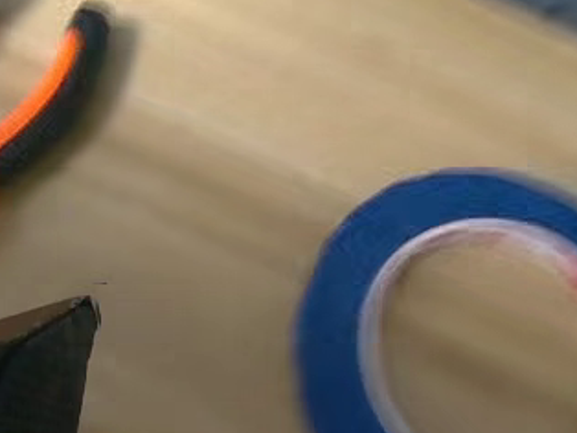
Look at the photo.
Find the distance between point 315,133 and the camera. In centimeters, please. Close to 23.0 cm.
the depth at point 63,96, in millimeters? I'd estimate 197 mm.
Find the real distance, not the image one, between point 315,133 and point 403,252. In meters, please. It comes to 0.048 m.
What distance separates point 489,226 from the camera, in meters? Estimated at 0.219 m.
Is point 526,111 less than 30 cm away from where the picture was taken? Yes.
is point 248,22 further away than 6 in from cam Yes.
